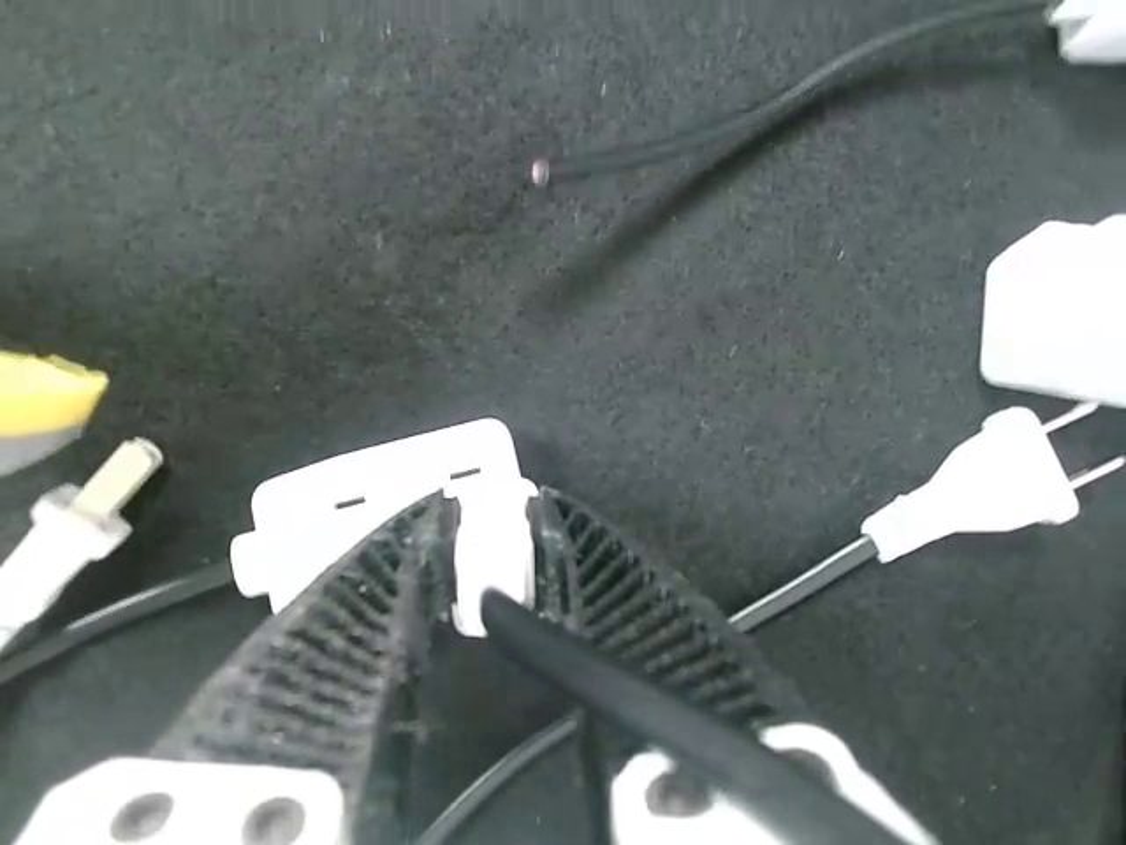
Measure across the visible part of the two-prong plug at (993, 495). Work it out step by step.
True span ~ 2.1 cm
Edges: (980, 433), (1002, 533)
Span in pixels = sqrt((1002 - 980)**2 + (533 - 433)**2) = 102 px
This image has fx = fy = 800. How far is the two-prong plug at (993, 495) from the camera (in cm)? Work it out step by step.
Distance from the camera = focal length * true span / span in pixels = 800 * 2.1 / 102 = 16.5 cm
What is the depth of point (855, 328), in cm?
17.3
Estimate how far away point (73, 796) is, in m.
0.072
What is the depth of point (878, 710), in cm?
16.2
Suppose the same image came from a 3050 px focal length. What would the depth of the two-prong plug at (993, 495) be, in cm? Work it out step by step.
Distance from the camera = focal length * true span / span in pixels = 3050 * 2.1 / 102 = 62.8 cm
